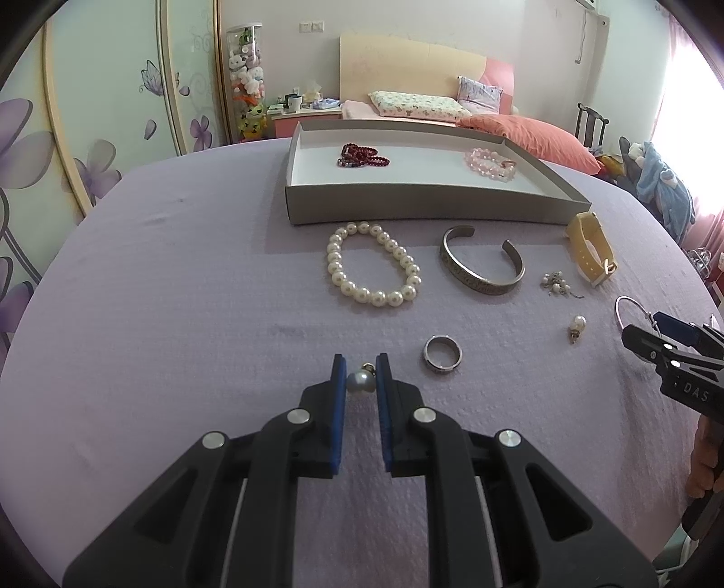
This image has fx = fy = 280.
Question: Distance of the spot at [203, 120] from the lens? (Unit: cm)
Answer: 127.1 cm

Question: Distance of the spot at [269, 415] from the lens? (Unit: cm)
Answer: 11.7 cm

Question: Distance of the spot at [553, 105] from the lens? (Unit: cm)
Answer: 179.4 cm

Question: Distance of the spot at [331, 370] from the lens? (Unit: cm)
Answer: 13.5 cm

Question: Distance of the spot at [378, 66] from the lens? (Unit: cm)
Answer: 152.2 cm

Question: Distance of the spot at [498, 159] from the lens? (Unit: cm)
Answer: 33.9 cm

